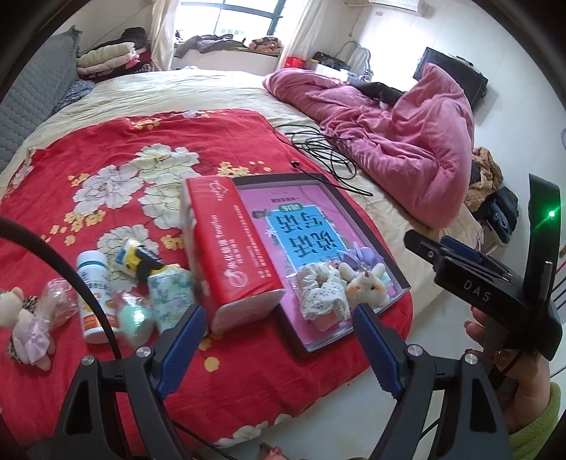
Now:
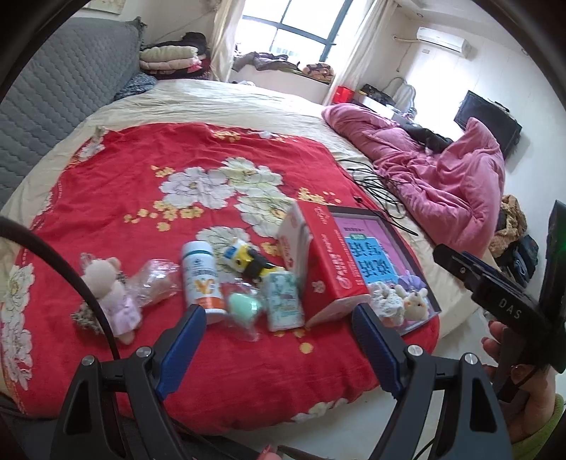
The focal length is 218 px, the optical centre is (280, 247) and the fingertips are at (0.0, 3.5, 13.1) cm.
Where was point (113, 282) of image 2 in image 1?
[19, 312]
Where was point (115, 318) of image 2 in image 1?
[27, 347]
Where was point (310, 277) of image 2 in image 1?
[198, 276]
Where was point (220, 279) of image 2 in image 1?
[114, 289]
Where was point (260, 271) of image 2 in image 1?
[149, 274]
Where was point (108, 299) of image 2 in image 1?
[17, 329]
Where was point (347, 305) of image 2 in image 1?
[253, 307]
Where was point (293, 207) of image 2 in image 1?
[184, 188]
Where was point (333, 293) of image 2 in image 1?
[219, 295]
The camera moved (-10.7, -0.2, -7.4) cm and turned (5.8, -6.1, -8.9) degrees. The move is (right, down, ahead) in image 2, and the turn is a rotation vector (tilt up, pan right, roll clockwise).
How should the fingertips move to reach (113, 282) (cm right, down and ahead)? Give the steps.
Same point in image 1: (19, 312)
Lens distortion: too large to triangulate
Depth ≈ 19.3 cm
Right of the camera ≈ -19.3 cm
Down from the camera ≈ 4.0 cm
From the fingertips = (right, down, depth) - fingertips = (-19.3, 4.0, 19.3) - (0.0, 3.5, 13.1) = (-19.3, 0.5, 6.2) cm
Is that point where the fingertips would close? no
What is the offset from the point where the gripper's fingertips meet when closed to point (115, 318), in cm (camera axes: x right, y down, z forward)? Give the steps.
Same point in image 1: (27, 347)
Lens distortion: too large to triangulate
Depth ≈ 18.2 cm
Right of the camera ≈ -18.6 cm
Down from the camera ≈ 8.0 cm
From the fingertips = (right, down, depth) - fingertips = (-18.6, 8.0, 18.2) - (0.0, 3.5, 13.1) = (-18.6, 4.5, 5.1) cm
Is that point where the fingertips would close? no
